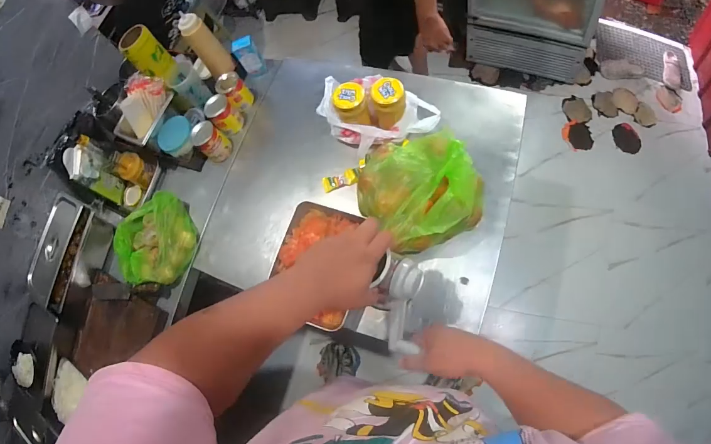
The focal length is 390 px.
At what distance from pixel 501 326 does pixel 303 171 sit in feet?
3.239

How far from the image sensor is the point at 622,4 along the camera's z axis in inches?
69.34

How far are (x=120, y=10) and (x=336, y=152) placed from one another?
129.5 centimetres

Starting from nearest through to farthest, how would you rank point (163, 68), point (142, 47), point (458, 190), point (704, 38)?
point (458, 190) < point (142, 47) < point (163, 68) < point (704, 38)

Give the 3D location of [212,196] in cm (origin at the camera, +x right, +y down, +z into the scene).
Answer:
(-37.4, -6.0, 95.9)

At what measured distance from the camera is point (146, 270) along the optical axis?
0.863m

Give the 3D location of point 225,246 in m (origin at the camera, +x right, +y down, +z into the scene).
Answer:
(-0.322, 0.065, 0.918)

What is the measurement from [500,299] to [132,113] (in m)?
1.437

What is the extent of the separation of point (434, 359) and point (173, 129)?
850mm

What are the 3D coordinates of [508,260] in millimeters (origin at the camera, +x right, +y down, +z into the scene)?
(617, 165, 1479)

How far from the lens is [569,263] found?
1.382 metres

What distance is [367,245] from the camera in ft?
1.819

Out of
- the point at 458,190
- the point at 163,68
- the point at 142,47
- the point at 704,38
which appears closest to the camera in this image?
the point at 458,190

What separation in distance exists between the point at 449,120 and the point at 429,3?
33.9cm

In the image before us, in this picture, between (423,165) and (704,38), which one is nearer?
(423,165)

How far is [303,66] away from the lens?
103.8 centimetres

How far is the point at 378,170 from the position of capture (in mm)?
764

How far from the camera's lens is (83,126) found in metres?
0.875

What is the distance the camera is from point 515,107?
0.837m

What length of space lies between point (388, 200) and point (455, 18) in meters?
1.235

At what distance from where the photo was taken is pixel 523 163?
62.73 inches

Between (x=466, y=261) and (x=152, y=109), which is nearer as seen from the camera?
(x=466, y=261)

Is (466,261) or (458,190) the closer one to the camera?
(458,190)
